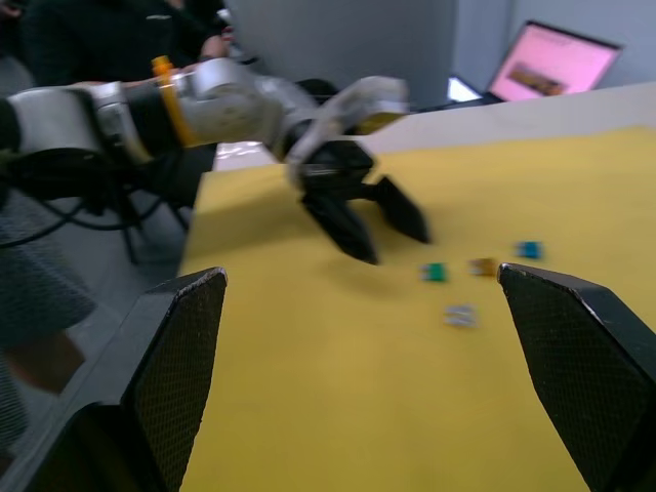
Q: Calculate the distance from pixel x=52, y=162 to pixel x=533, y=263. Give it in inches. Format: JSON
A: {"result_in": 14.7}
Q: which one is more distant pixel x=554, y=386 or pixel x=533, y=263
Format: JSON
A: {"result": "pixel x=533, y=263"}
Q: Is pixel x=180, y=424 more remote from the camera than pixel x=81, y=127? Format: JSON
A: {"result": false}
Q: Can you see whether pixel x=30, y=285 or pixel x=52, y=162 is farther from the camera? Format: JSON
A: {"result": "pixel x=30, y=285"}
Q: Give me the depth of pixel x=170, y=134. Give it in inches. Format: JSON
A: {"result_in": 13.1}
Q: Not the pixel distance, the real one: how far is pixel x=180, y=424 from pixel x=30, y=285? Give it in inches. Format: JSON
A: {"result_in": 23.9}
